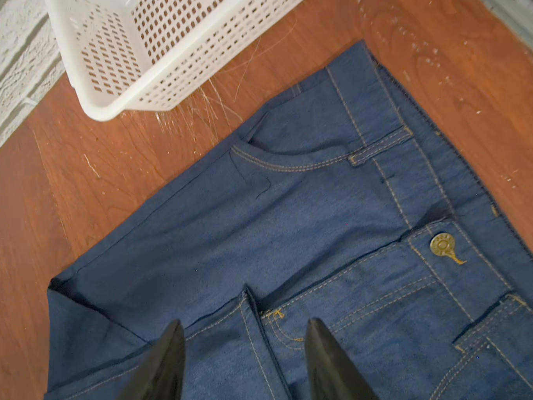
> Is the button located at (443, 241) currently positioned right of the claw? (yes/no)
Yes.
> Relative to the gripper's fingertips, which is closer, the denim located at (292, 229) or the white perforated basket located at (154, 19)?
denim
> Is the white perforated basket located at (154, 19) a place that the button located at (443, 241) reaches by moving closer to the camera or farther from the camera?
farther
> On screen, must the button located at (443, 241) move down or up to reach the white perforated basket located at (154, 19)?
up
